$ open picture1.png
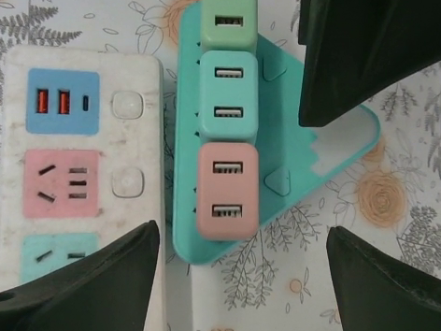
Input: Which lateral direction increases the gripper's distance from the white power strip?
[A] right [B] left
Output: [A] right
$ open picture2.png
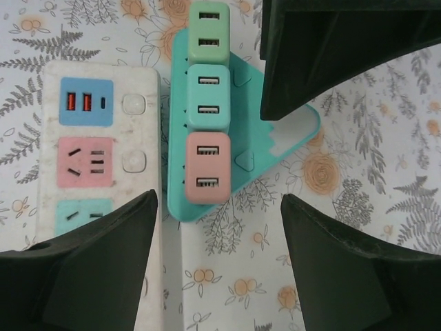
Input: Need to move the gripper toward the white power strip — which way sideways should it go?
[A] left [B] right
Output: [A] left
